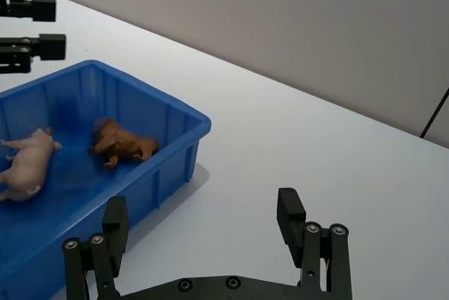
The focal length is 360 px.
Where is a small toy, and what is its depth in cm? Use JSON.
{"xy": [25, 178], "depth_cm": 31.9}
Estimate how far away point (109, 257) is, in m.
0.139
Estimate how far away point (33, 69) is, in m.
0.529
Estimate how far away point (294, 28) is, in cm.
52.9
